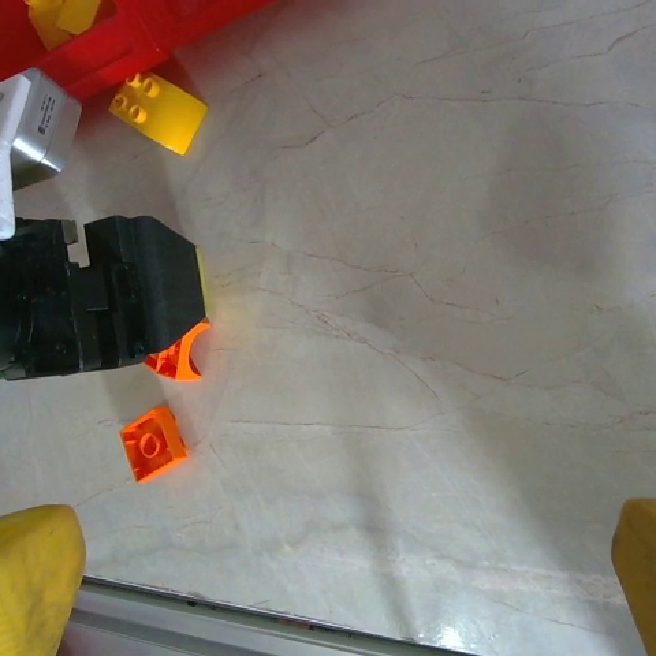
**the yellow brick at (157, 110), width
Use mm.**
32

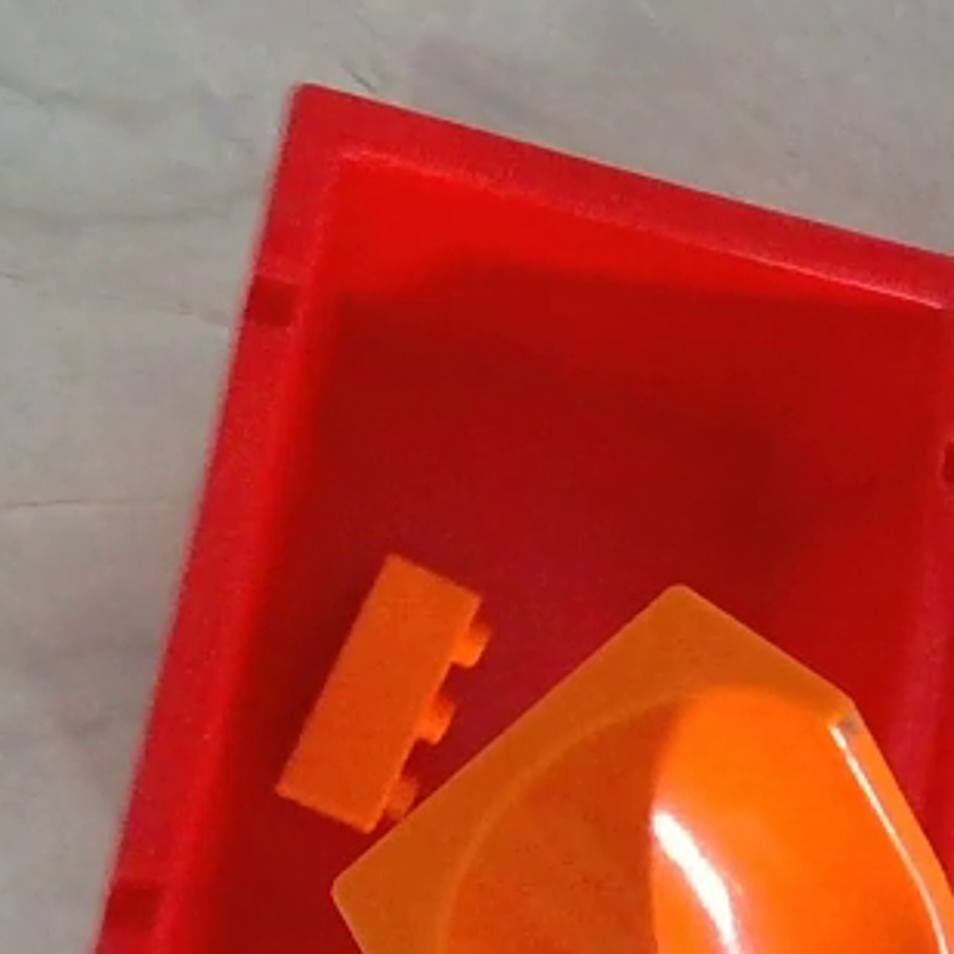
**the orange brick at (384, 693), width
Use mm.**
23

